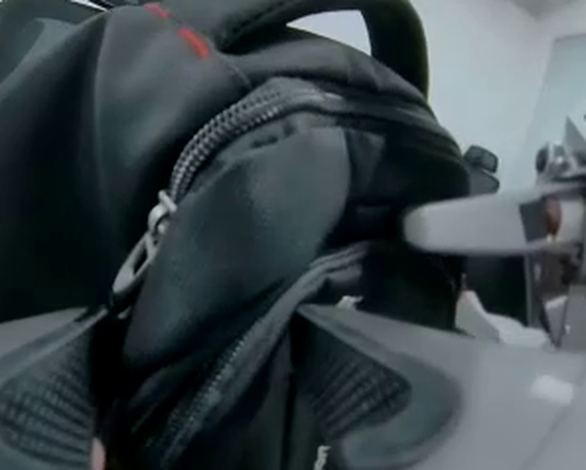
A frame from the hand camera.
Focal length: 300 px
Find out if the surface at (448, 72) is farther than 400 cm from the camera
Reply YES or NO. NO.
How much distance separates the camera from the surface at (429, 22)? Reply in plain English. Its depth is about 239.5 cm.
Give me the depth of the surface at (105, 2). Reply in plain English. About 32.5 cm.
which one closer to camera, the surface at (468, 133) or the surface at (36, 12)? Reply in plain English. The surface at (36, 12) is closer.
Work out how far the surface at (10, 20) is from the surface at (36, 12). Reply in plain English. 4.4 cm or so.
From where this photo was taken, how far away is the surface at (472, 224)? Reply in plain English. The depth is 17.4 cm.
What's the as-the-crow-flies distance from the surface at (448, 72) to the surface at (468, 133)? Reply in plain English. That's roughly 62.4 cm.
